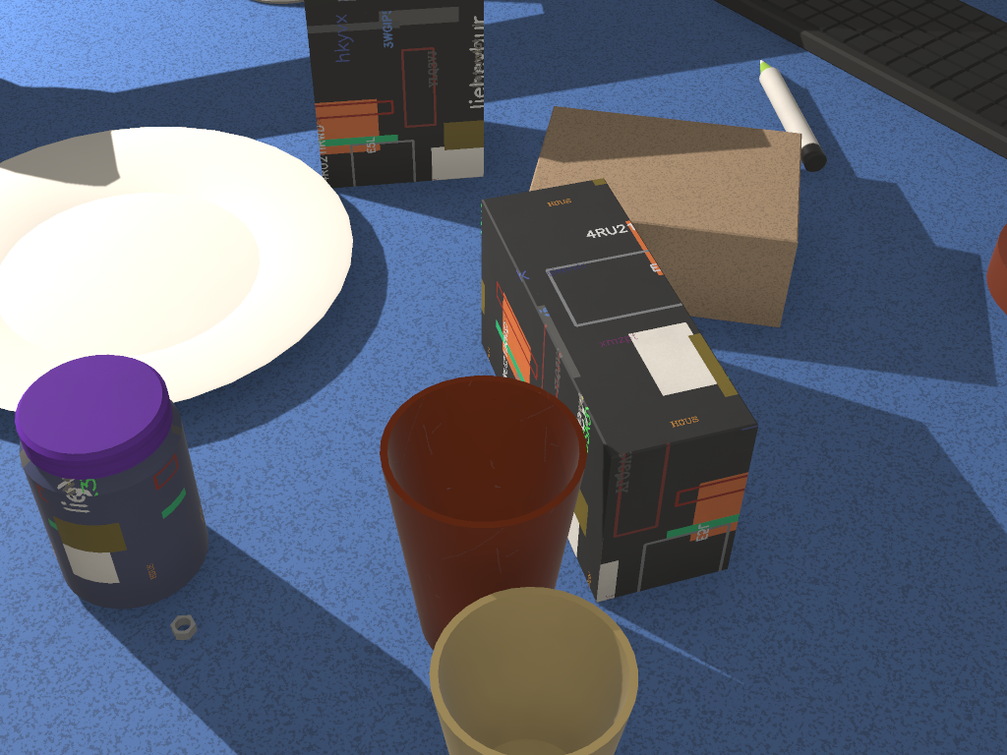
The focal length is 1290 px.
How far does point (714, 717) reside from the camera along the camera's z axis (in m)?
0.543

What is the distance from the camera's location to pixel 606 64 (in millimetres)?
918

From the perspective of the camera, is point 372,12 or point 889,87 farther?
point 889,87

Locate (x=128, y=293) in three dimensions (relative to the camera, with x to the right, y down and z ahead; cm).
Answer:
(-21.1, -4.7, 72.7)

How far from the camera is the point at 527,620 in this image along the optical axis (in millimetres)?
488

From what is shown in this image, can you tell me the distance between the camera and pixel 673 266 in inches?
27.65

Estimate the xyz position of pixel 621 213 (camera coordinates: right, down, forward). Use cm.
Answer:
(5.7, -8.0, 63.1)

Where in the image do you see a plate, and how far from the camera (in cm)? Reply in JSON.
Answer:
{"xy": [163, 256], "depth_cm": 75.2}

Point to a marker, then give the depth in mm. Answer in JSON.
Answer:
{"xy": [792, 116], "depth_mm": 848}

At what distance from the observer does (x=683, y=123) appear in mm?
754

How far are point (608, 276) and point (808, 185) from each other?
0.274 metres

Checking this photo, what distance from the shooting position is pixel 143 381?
53.7cm

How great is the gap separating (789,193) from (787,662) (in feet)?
0.882

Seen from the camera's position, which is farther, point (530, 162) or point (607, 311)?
point (530, 162)

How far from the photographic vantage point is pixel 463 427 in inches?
21.27

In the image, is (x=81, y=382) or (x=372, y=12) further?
(x=372, y=12)

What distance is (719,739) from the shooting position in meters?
0.535

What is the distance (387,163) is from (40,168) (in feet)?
0.702

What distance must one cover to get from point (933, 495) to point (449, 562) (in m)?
0.269
